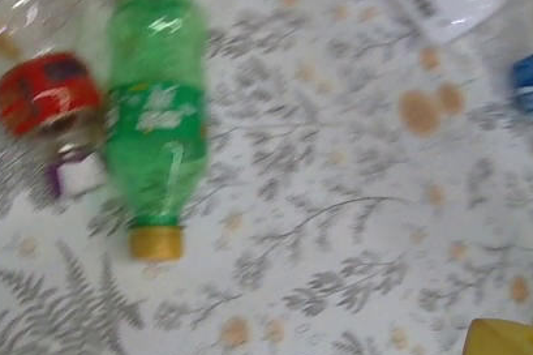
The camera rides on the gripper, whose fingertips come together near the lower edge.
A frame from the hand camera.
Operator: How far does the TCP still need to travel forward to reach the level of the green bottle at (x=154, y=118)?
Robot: 7.2 inches in the pointing direction.
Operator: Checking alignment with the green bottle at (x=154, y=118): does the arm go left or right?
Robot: Left.
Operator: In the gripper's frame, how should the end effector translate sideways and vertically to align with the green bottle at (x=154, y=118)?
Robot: You'd move 0.9 inches left and 0.9 inches down.
